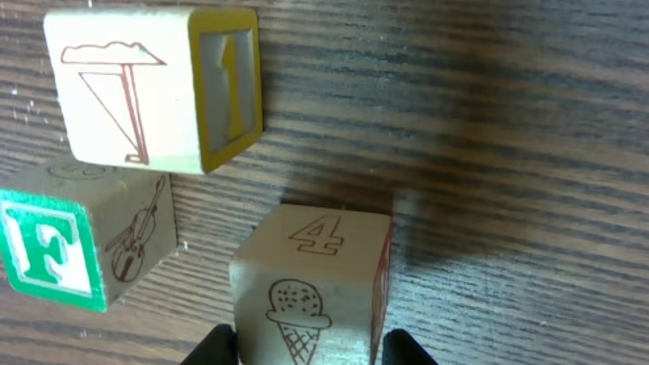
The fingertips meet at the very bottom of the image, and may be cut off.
distance, fingertips to the yellow-faced cube located at (149, 84)	0.07m
the ice-cream cube located at (305, 281) from gripper fingertips	0.02m
